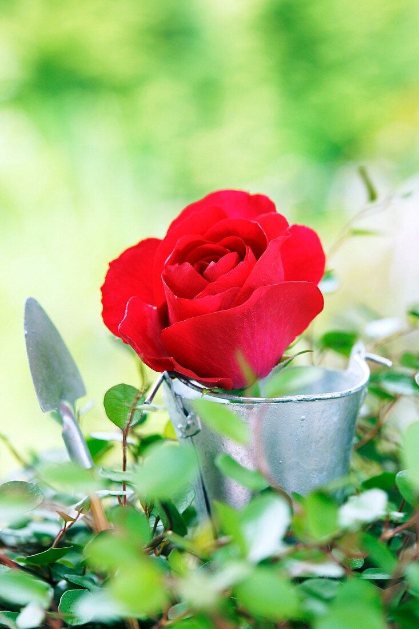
**Question:** What distance separates the red flower at (217, 290) from the galvanized metal bucket at (276, 432)?
**Answer:** around 5.8 centimeters

**Question:** Find the real distance, not the image one, between the trowel handle at (82, 460) and the rose petal at (245, 332).
**Answer:** around 8.4 centimeters

**Question:** Estimate the camera's range to the galvanized metal bucket at (276, 432).
**Answer:** around 33.2 centimeters

**Question:** Is the separation between the bucket rim and the camera under 75 centimeters? Yes or no?
**Answer:** yes

**Question:** Guess how far the rose petal at (245, 332) is from the lens.
**Answer:** around 32.6 centimeters

**Question:** Tell me the distance between the camera and the red flower.
**Answer:** around 33.0 centimeters

**Question:** Tell me if the trowel handle at (82, 460) is nearer to the camera than 70 centimeters. Yes or no?
**Answer:** yes

**Question:** Estimate, in the real 3D scene, the distance from the spot at (255, 238) to the bucket rim at (232, 398).
**Answer:** around 6.6 centimeters

